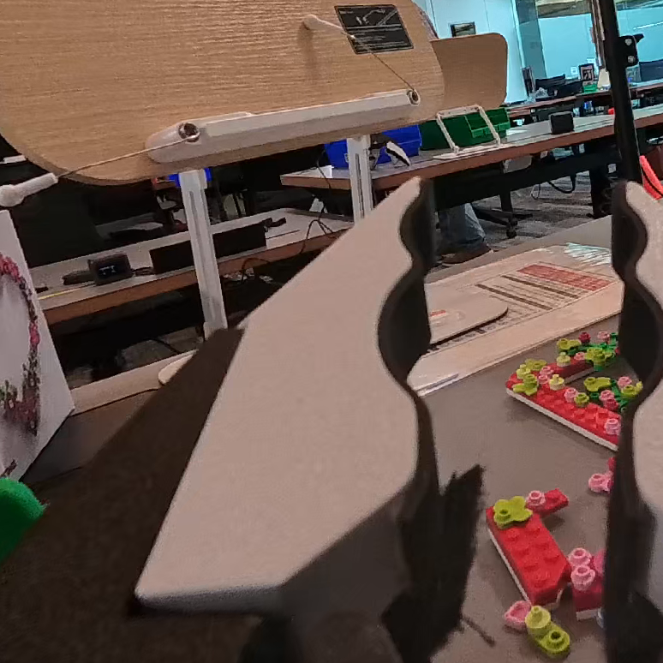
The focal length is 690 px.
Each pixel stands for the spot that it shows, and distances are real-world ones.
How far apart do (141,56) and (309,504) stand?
0.407 metres

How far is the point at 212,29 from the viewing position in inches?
18.03

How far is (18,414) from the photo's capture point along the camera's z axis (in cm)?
46.1

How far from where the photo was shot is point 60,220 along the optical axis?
9.220ft

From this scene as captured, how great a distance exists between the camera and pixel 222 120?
41.7 cm

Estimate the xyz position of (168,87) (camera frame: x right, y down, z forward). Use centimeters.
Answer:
(-8.8, -14.4, 43.2)

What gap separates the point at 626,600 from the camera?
0.668 feet

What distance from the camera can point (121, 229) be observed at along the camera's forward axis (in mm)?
2840

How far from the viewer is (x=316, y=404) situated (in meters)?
0.087

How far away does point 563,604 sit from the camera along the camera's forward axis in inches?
8.70

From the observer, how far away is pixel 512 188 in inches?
78.86

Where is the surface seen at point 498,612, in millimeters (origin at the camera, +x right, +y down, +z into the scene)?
(57, 91, 228)

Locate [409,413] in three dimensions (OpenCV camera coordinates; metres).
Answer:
(0.010, 0.009, 0.083)
